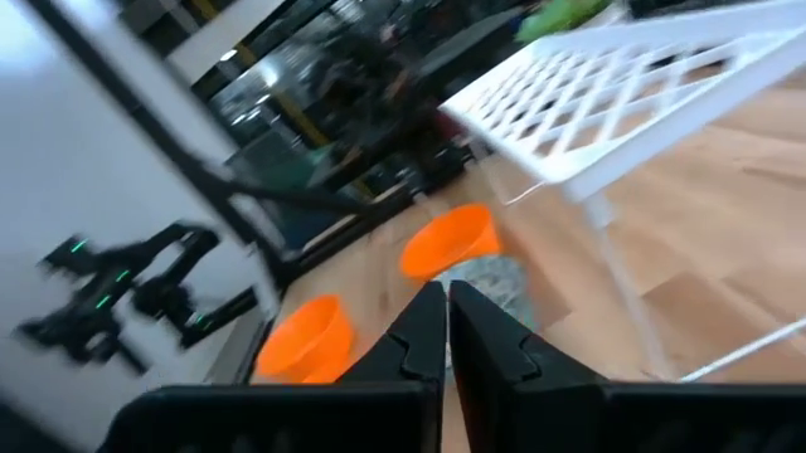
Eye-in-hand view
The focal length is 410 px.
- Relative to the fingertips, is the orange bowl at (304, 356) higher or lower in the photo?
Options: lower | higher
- lower
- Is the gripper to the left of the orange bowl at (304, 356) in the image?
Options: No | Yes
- No
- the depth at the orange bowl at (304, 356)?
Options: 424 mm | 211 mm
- 424 mm
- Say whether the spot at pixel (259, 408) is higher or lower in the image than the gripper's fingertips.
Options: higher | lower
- lower
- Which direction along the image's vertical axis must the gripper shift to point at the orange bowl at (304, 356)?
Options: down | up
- down
